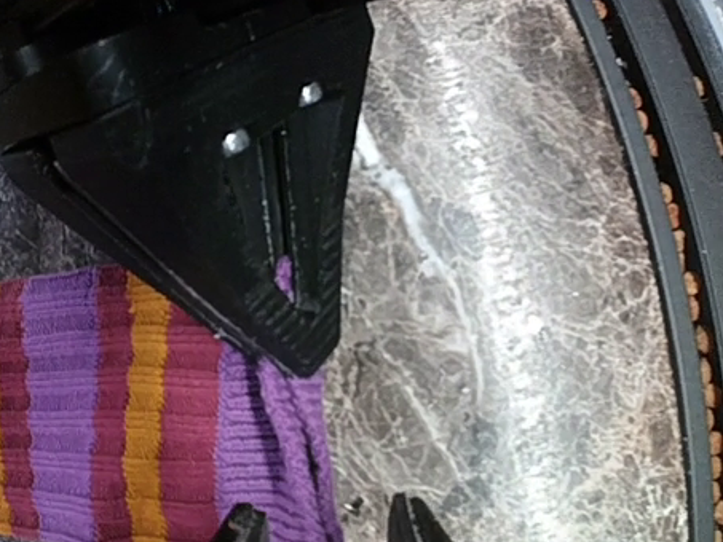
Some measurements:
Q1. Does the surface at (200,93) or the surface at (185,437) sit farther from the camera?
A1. surface at (185,437)

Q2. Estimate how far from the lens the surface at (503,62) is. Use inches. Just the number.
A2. 6.0

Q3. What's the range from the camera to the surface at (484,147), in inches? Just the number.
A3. 5.9

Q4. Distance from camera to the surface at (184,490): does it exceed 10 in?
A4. No

